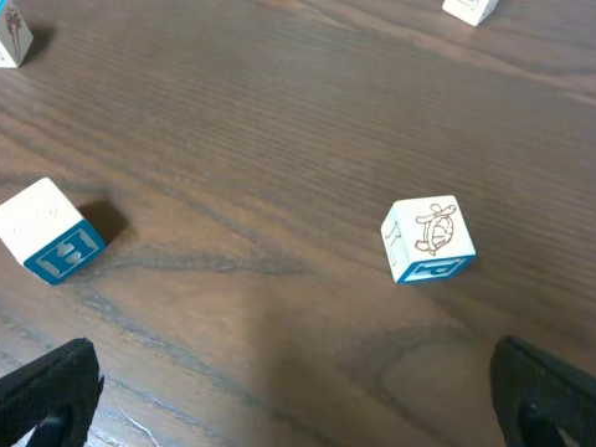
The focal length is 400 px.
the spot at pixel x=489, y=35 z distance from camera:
28.6 centimeters
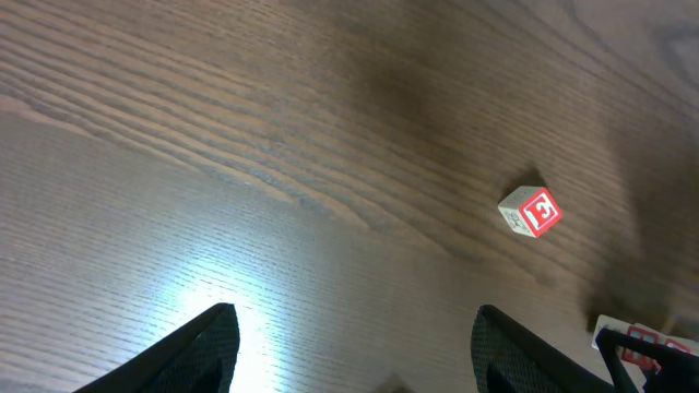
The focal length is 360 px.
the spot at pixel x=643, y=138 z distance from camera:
32.4 centimeters
